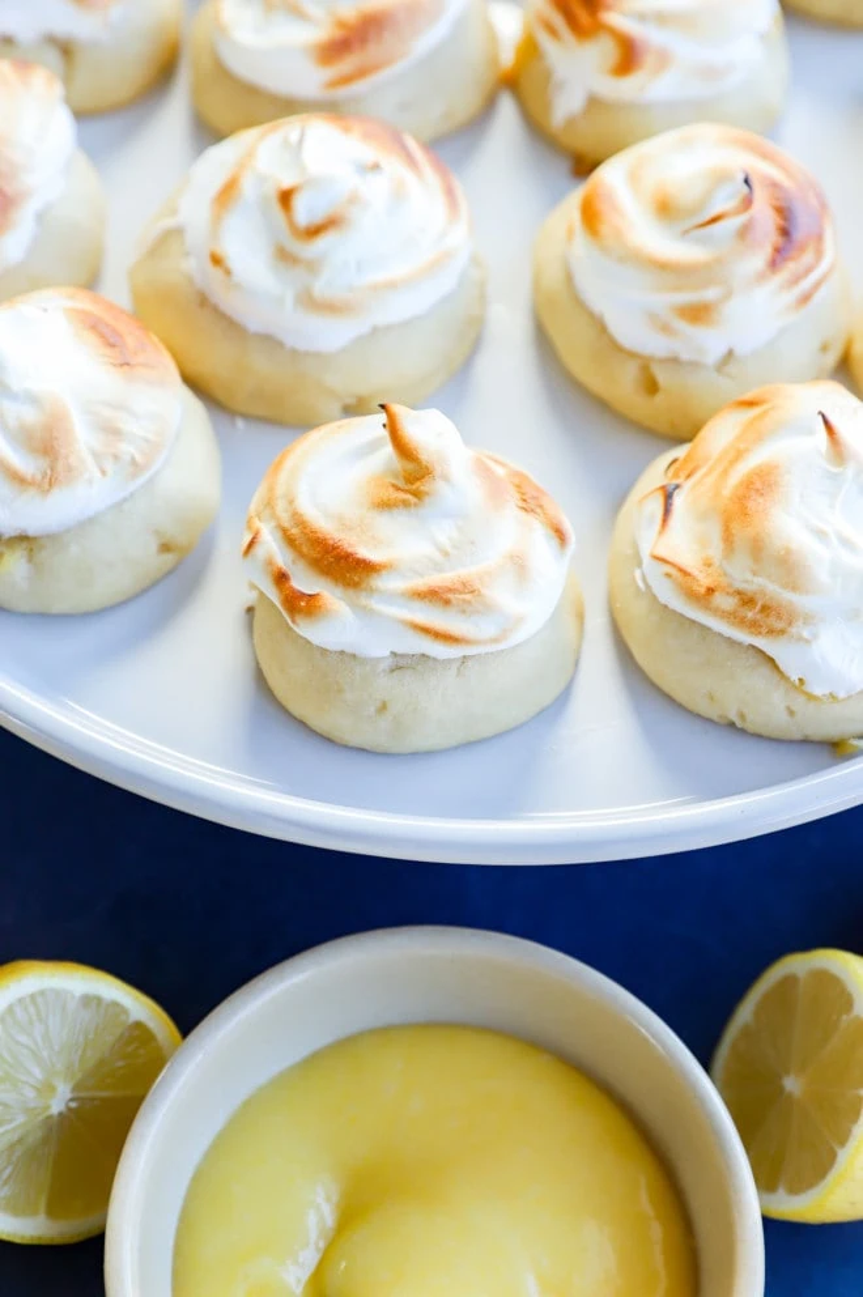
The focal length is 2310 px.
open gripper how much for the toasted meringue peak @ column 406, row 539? ~5 cm
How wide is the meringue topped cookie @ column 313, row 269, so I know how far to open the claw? ~6 cm
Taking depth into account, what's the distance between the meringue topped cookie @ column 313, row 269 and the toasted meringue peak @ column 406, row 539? ~5 cm
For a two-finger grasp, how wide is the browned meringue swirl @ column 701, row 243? ~4 cm
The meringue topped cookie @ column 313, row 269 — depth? ~37 cm
